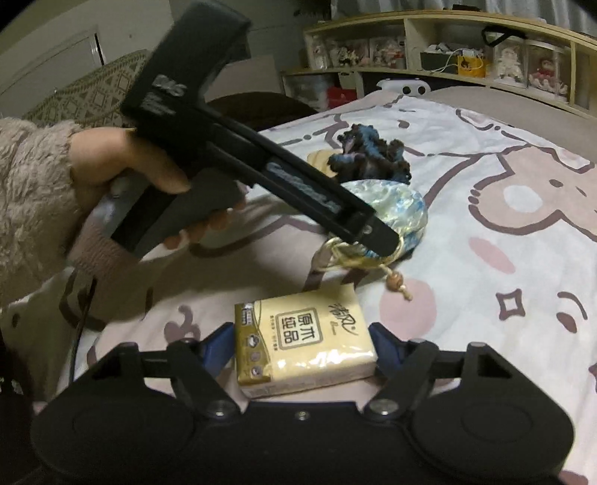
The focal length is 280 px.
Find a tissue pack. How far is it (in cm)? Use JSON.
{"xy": [304, 345], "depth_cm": 11.7}
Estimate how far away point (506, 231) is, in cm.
20.6
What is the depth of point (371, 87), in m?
1.18
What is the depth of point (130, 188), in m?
0.13
